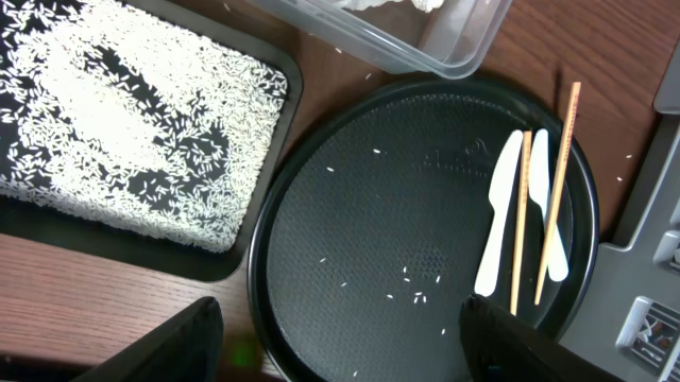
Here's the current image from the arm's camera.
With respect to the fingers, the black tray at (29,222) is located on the left.
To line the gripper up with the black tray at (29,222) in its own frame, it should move 0.233 m to the left and 0.060 m down.
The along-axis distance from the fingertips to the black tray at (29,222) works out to 0.147 m.
